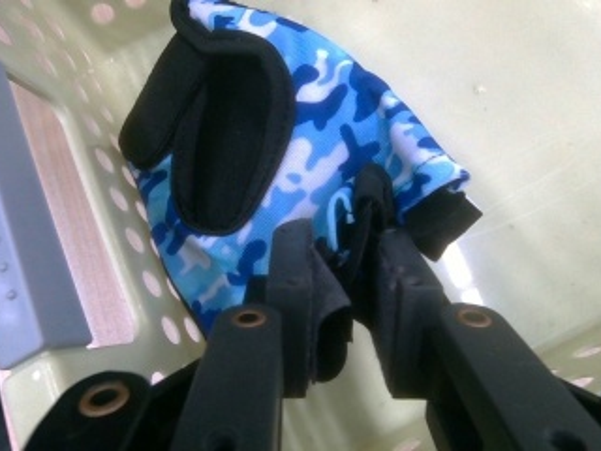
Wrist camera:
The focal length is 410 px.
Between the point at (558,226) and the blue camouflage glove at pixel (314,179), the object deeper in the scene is the point at (558,226).
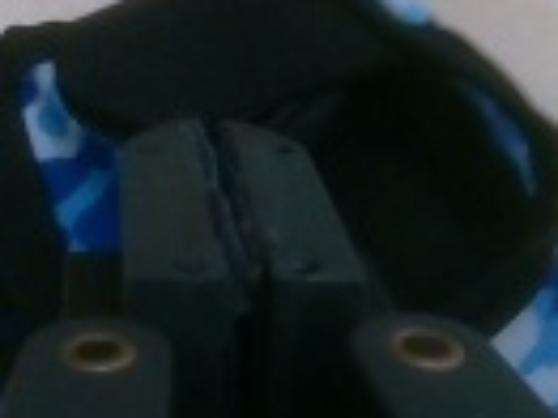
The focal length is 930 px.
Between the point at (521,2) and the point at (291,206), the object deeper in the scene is the point at (521,2).
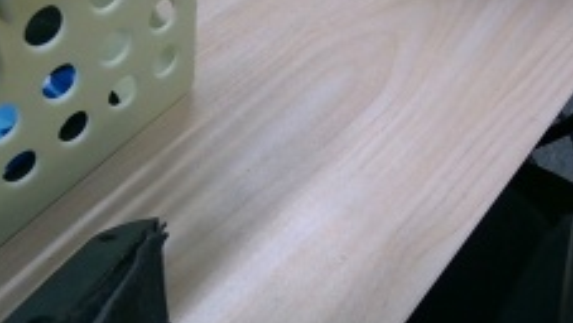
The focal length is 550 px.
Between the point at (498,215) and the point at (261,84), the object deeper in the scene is the point at (498,215).
